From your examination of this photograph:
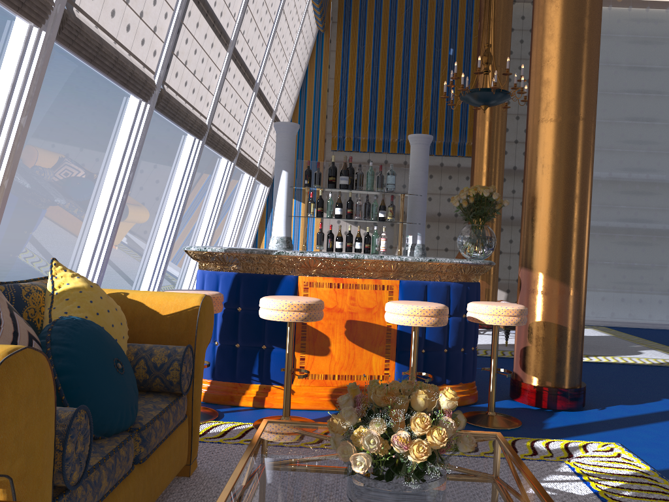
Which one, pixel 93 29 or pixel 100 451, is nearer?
pixel 100 451

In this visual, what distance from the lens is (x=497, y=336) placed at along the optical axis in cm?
384

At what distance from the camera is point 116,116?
78.8 feet

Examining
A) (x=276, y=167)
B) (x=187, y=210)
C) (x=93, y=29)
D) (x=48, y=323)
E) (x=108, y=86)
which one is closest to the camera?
(x=48, y=323)

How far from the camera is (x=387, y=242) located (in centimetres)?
537

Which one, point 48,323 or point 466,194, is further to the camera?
point 466,194

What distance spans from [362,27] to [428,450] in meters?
9.90

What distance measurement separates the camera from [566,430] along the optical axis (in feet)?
12.3

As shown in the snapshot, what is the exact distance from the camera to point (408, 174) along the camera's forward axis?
17.7 feet

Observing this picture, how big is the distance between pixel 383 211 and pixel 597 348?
153 inches

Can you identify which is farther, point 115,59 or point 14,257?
point 14,257

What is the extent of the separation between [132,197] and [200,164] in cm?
382

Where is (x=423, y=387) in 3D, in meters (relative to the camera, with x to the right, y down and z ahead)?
(0.24, 0.41, 1.82)

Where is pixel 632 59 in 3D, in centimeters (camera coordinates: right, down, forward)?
(505, -350, 1026)

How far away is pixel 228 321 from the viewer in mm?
3923

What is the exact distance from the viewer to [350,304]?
395 cm

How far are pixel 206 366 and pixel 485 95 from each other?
16.6 ft

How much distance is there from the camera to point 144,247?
25465 millimetres

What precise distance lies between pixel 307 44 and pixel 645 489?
8940mm

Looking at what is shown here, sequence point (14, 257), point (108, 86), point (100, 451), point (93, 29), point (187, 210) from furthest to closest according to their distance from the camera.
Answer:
1. point (187, 210)
2. point (108, 86)
3. point (14, 257)
4. point (93, 29)
5. point (100, 451)

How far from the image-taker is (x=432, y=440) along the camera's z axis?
165cm

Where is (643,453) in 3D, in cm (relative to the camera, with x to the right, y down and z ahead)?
(173, 114, 337)

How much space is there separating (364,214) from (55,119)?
2028 cm
